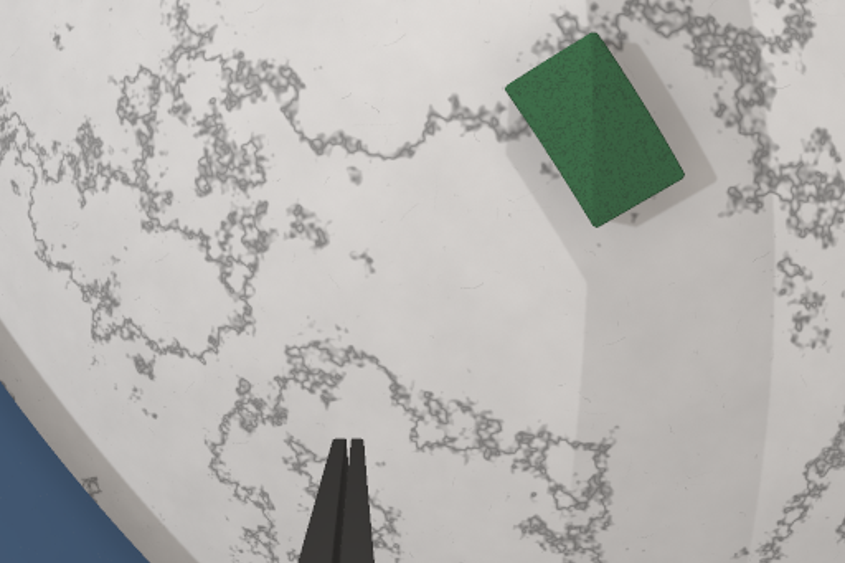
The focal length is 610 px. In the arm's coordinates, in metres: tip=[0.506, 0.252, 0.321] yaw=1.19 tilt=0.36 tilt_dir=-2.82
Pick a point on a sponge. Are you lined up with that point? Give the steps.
Sponge: pixel (596, 129)
Where the gripper would land: (497, 207)
Error right in the image ≈ 0.056 m
Error up in the image ≈ 0.052 m
Image right, in the arm's axes = (cos(yaw), sin(yaw)) = (cos(1.19), sin(1.19)) = (0.372, 0.928)
Image up, in the arm's axes = (-sin(yaw), cos(yaw)) = (-0.928, 0.372)
Move = error right · image right + error up · image up = 0.056 · (0.372, 0.928) + 0.052 · (-0.928, 0.372) = (-0.027, 0.071) m
Goal = tip + move = (0.506, 0.252) + (-0.027, 0.071) = (0.479, 0.323) m
Distance to move = √((-0.027)² + 0.071²) = 0.076 m
Lined up (within 0.02 m)? 0.076 ≥ 0.02, so no
